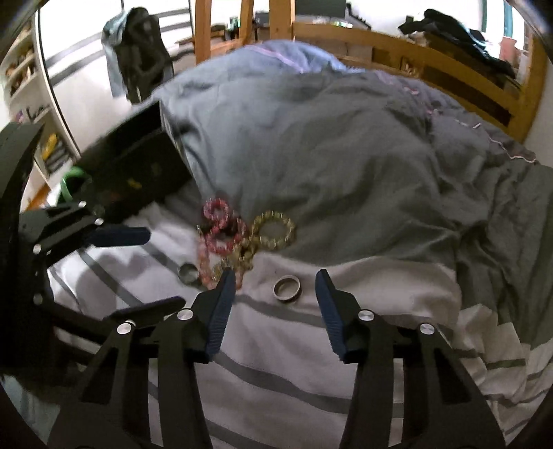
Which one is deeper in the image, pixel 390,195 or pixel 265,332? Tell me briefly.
Pixel 390,195, I'd say.
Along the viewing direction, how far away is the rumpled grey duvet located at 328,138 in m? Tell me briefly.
Around 0.201 m.
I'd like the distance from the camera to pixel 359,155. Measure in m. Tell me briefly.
Somewhere near 0.168 m.
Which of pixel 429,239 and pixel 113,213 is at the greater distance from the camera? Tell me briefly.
I think pixel 113,213.
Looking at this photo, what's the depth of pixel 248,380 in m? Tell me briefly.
0.092 m.
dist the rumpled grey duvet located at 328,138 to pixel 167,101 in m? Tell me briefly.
I get 0.292 m.
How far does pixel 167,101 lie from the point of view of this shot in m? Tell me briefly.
I'd say 0.296 m.
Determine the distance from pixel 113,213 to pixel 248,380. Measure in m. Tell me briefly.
Close to 0.206 m.
